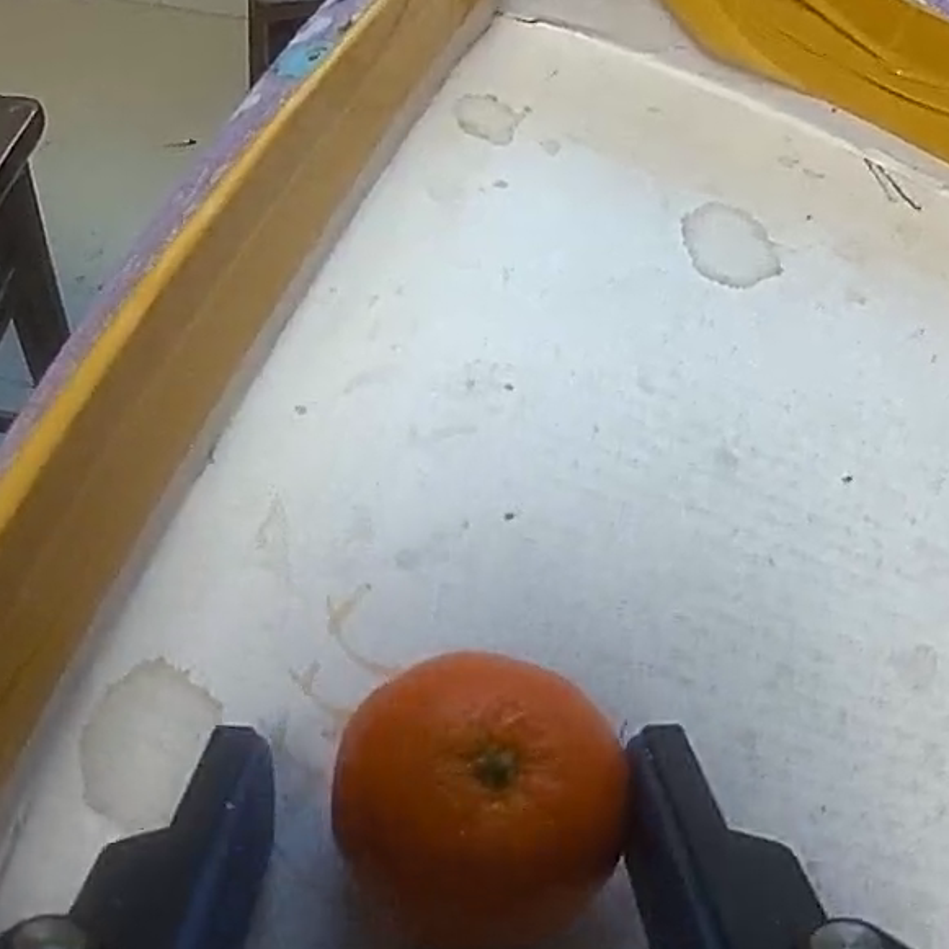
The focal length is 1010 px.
### To reach where the white foam tray near (784, 345) sits, must the orange near (479, 797) move closer to the camera or farther from the camera? Answer in JSON.
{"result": "farther"}

### Is the width of the orange near (479, 797) larger than 2 centimetres? Answer in JSON.
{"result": true}

### In this wrist-camera shot, is the orange near (479, 797) to the right or the left of the white foam tray near (784, 345)? Answer in JSON.
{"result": "left"}

### To reach the orange near (479, 797) in this image, which way should the white foam tray near (784, 345) go vertically? Answer in JSON.
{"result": "down"}

